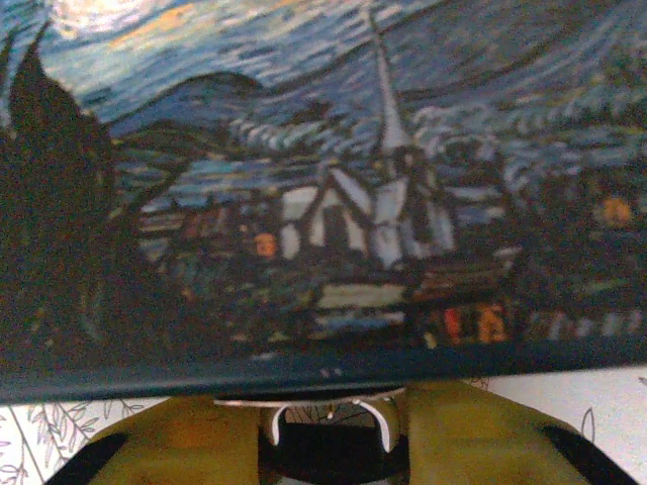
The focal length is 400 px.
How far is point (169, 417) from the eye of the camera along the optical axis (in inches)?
2.74

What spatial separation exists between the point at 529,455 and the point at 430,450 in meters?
0.01

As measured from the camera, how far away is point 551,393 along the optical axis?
10.0 cm

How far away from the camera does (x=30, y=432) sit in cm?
11.4

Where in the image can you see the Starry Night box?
[324, 183]

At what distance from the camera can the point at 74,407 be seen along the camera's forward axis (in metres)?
0.12

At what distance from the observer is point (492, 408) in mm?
70

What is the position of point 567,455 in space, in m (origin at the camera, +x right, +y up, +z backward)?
(0.035, -0.030, -0.056)

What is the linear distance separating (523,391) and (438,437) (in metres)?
0.05

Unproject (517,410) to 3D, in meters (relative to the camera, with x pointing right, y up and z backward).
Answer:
(0.033, -0.029, -0.068)

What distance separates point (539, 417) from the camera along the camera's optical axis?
0.07 metres

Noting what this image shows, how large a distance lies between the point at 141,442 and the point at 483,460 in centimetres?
5.3

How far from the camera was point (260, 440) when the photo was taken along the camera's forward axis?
7.0cm

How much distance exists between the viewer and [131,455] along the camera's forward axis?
2.31 inches

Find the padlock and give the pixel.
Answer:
[334, 461]

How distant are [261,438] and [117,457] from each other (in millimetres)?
23
